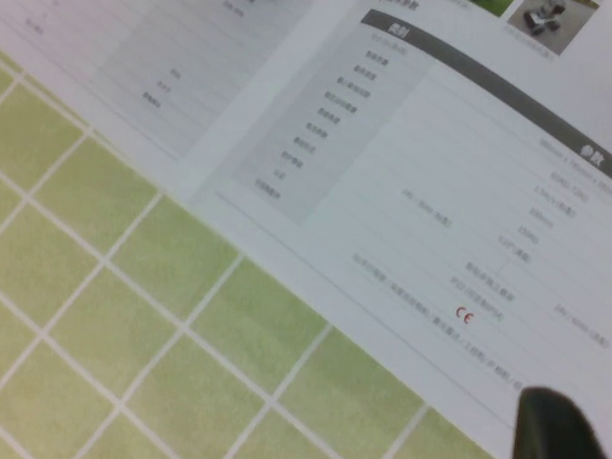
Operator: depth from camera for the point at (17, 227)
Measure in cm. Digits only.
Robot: 33.7
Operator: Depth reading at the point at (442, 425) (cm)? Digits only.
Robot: 27.7
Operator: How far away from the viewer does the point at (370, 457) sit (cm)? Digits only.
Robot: 28.0
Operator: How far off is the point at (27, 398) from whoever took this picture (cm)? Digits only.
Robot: 31.6
